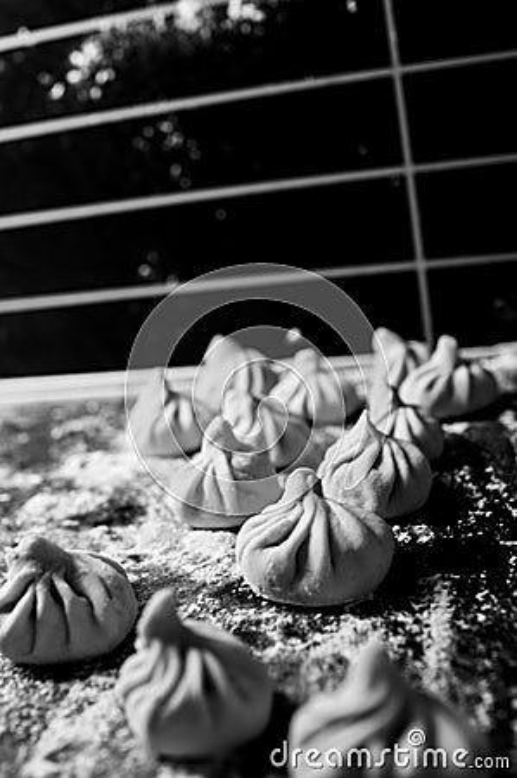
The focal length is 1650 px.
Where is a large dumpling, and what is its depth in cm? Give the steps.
Position in the image: (192, 687)
Opposite edges: (139, 623), (241, 744)
Size in pixels = √((241 − 139)² + (744 − 623)²) = 158 px
Physical size ≈ 6.2 cm
Depth = focal length × physical size ÷ size in pixels = 1650 × 6.2 ÷ 158 = 64.7 cm
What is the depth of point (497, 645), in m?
0.691
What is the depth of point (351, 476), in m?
0.816
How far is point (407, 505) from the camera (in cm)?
80.9
